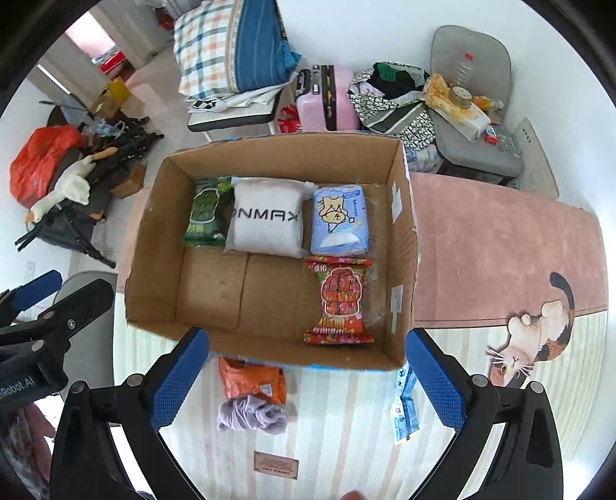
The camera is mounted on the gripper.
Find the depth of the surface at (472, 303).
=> The depth is 11.2in.
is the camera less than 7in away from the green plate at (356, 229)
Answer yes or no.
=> I can't spot any green plate.
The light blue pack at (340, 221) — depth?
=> The camera is 11.6in from the light blue pack at (340, 221).
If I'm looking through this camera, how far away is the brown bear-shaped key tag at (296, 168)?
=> I don't see the brown bear-shaped key tag anywhere in the frame.
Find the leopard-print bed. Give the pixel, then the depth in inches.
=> I can't answer that: there isn't a leopard-print bed in the photo.
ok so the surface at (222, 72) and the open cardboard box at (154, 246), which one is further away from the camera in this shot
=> The more distant is the surface at (222, 72).
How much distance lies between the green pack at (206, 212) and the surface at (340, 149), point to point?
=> 8.0in
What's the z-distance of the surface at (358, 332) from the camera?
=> That's 10.6in.
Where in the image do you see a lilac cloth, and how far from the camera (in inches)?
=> (252, 417), 10.2in
